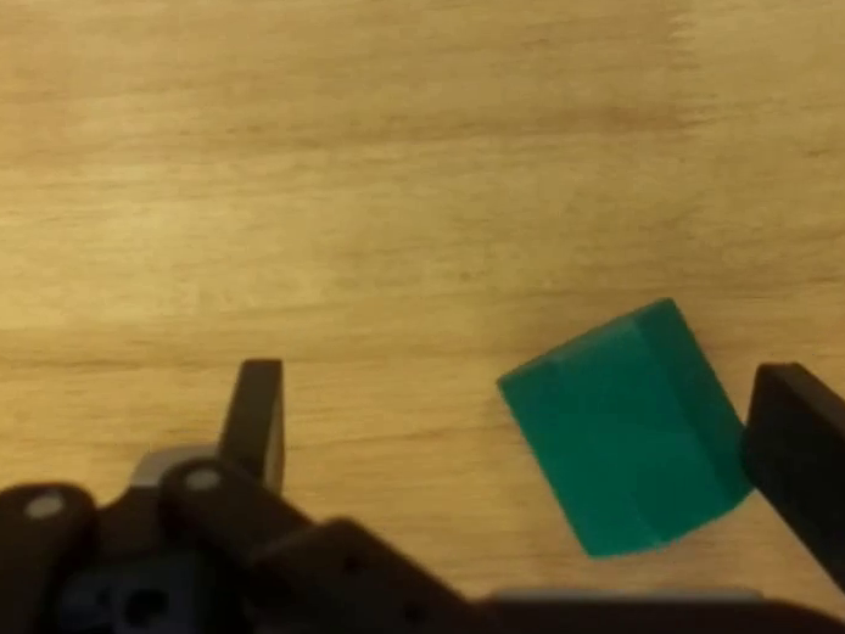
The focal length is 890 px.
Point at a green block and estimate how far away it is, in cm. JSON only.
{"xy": [617, 400], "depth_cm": 16.5}
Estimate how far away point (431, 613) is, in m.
0.09
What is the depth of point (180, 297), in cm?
20.7
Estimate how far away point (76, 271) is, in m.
0.21
